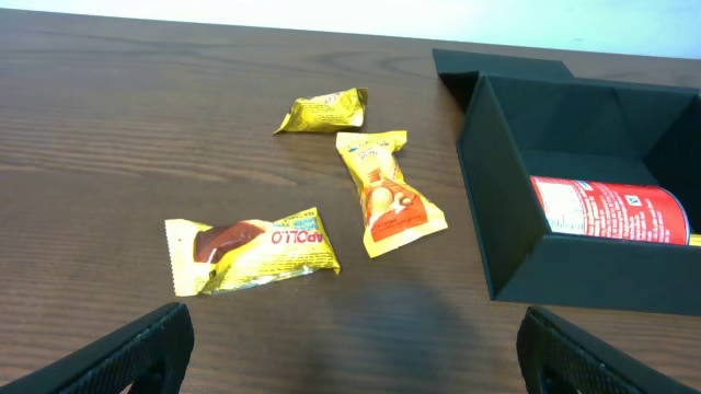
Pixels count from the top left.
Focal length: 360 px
Please compute the straight-line distance between the spot at pixel <221, 56> and the spot at pixel <586, 251>. In mm, please. Leave out the unit.

475

The spot at pixel <221, 56> is how far from the camera? In mm, please. Leave out the unit.

482

What's the distance from my viewpoint to the spot at pixel <421, 356>? In mm, please. Leave out the unit.

220

For this photo, is the spot at pixel <128, 265> or the spot at pixel <324, 360> closer to the camera?

spot at pixel <324, 360>

Compare the depth of the spot at pixel <401, 47> and the spot at pixel <584, 141>; which is closer to the camera?

spot at pixel <584, 141>

What's the camera's distance to the spot at pixel <586, 251>? In mm, please. Leave out the unit.

203

